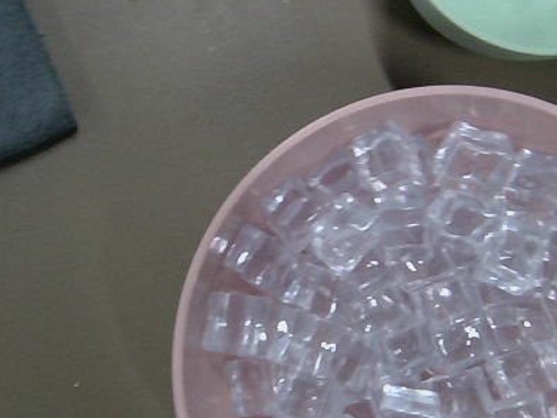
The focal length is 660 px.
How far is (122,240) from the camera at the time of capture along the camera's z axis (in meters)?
0.32

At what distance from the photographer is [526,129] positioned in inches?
10.09

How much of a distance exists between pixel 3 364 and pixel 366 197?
0.630 feet

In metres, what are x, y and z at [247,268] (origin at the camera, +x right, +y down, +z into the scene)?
(-0.013, 0.024, 0.269)

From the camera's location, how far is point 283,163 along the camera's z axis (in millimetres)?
259

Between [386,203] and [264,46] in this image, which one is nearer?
[386,203]

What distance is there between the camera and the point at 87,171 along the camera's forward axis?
12.80 inches

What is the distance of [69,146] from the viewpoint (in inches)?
12.82

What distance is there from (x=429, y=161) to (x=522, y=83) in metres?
0.11

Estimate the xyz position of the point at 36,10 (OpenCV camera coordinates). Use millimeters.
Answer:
(-124, -102, 331)

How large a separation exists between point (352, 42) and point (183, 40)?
8.6 centimetres

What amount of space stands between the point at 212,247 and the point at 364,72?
0.14m

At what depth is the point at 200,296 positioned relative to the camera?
26.1 cm

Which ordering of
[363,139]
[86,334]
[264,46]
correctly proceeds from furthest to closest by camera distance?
[264,46] > [86,334] > [363,139]

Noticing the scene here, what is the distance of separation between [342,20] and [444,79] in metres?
0.06

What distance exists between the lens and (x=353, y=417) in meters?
0.27

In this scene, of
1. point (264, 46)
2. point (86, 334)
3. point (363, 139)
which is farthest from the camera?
point (264, 46)

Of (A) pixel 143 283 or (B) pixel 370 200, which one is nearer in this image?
(B) pixel 370 200

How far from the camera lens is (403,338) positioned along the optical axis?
10.85 inches

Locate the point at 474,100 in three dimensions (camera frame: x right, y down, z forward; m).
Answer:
(0.071, -0.039, 0.247)

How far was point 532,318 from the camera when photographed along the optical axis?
0.28 m

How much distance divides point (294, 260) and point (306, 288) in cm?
1.3
